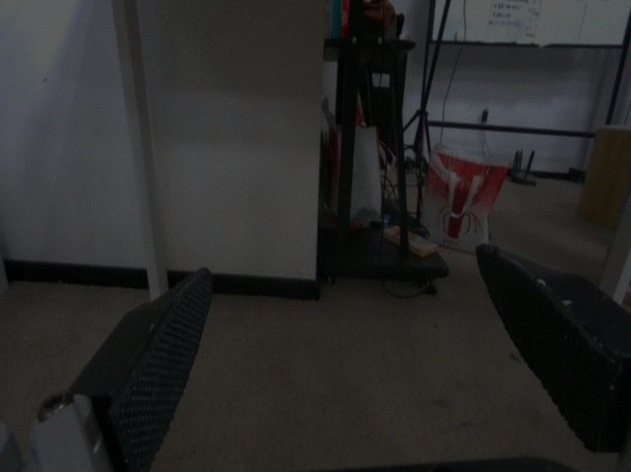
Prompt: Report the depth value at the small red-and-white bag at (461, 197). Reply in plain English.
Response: Maybe 1284 mm.

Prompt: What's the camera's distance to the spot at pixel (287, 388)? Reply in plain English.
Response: Maybe 674 mm.

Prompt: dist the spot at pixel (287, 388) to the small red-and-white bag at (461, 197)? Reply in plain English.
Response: I get 956 mm.

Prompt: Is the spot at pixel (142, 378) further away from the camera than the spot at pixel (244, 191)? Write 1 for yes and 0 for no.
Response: 0

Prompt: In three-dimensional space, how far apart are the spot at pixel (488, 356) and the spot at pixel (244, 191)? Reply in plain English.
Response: My estimate is 705 mm.

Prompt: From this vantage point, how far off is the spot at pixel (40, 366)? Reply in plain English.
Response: The camera is 682 mm from the spot at pixel (40, 366).

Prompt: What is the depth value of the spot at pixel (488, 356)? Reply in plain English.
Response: 792 mm from the camera.

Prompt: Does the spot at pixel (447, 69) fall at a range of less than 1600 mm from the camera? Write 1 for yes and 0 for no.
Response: 0

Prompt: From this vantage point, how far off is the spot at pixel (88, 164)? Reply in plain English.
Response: Depth: 867 mm.

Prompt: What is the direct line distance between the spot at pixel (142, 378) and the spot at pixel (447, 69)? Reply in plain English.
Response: Looks like 3125 mm.

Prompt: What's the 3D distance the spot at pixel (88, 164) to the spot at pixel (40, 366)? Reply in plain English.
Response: I'd say 406 mm.

